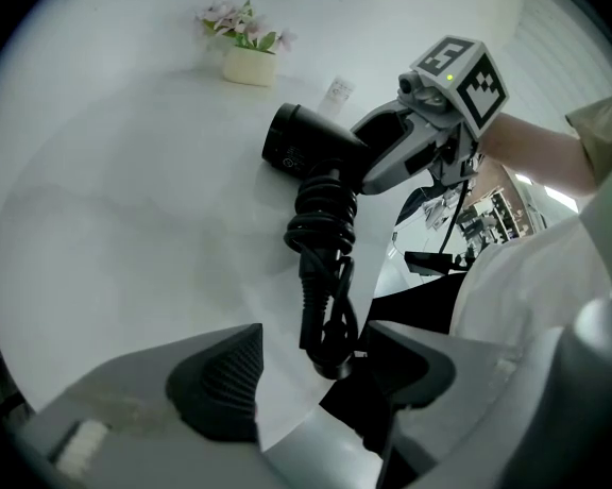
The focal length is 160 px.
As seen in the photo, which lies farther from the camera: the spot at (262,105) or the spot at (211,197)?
The spot at (262,105)
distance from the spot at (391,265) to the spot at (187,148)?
Approx. 60.0 inches
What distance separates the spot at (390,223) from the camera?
Approx. 9.1 inches
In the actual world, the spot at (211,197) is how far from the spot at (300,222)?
Approx. 3.5 inches
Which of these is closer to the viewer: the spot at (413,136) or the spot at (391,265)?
The spot at (413,136)
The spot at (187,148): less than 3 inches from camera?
Nope
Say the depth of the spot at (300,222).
Approx. 4.6 inches
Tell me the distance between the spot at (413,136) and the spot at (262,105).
Approx. 10.8 inches
